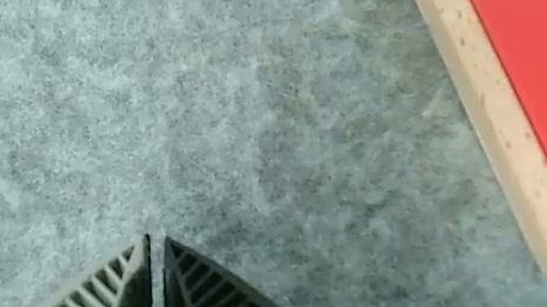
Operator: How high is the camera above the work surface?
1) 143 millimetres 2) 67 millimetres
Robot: 1)
